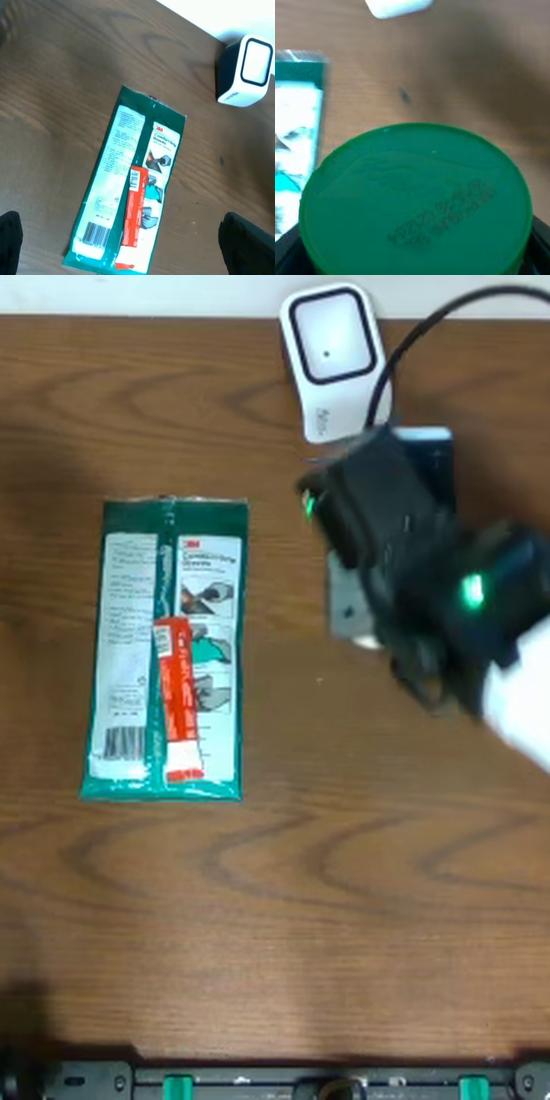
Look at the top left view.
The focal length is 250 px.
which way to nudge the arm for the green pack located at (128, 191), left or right right
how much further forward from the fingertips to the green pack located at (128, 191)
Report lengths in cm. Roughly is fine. Close to 24 centimeters.
